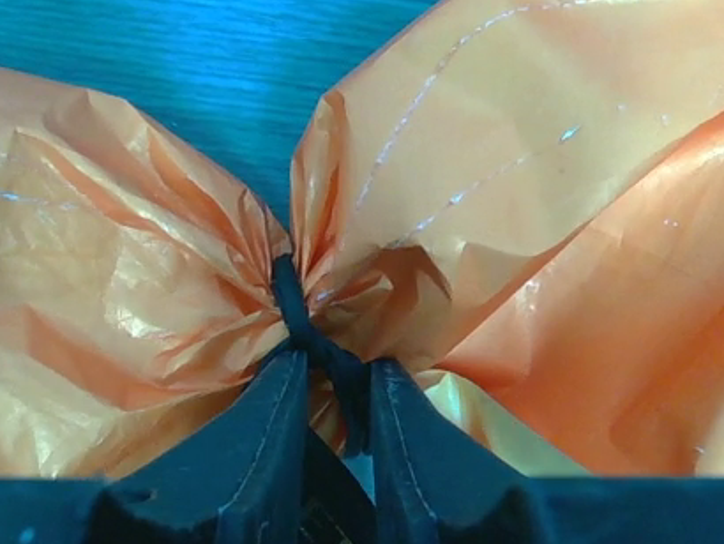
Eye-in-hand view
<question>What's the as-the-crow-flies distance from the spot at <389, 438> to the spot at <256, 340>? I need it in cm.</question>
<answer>about 4.7 centimeters</answer>
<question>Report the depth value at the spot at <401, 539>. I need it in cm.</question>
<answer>about 7.2 centimeters</answer>
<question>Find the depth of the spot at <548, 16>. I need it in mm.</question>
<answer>about 123 millimeters</answer>
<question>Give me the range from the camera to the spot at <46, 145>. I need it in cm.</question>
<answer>about 12.6 centimeters</answer>
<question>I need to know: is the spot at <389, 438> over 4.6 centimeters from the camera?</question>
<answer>yes</answer>
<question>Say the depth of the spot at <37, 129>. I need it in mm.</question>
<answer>about 127 millimeters</answer>
